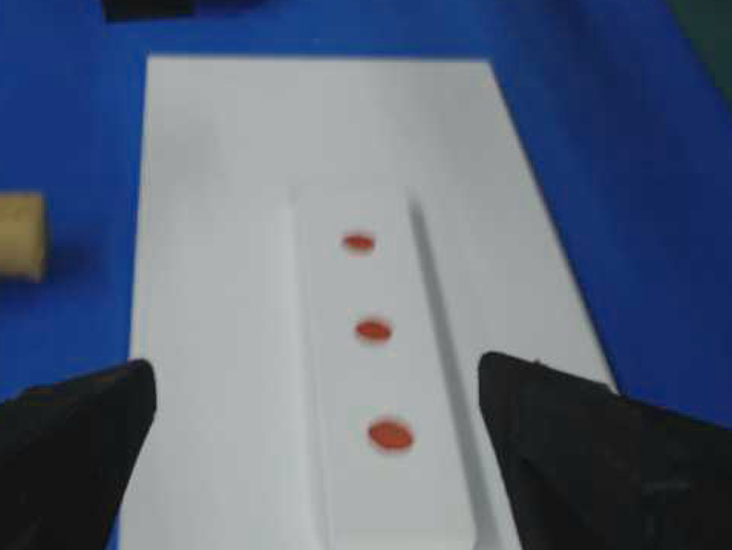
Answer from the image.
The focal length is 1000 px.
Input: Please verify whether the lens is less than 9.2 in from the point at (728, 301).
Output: No
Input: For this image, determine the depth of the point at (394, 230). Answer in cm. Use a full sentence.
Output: The estimated depth of the point at (394, 230) from the camera is 50.8 cm.
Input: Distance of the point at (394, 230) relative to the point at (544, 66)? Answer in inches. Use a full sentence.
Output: The Euclidean distance from the point at (544, 66) to the point at (394, 230) measures 8.5 in.
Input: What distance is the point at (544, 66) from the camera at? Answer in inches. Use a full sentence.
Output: In this image, the depth of the point at (544, 66) is roughly 26.1 in.
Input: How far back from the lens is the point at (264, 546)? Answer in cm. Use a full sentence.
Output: From where the picture was taken, the point at (264, 546) is about 39.2 cm away.
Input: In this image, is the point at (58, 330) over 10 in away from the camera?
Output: Yes
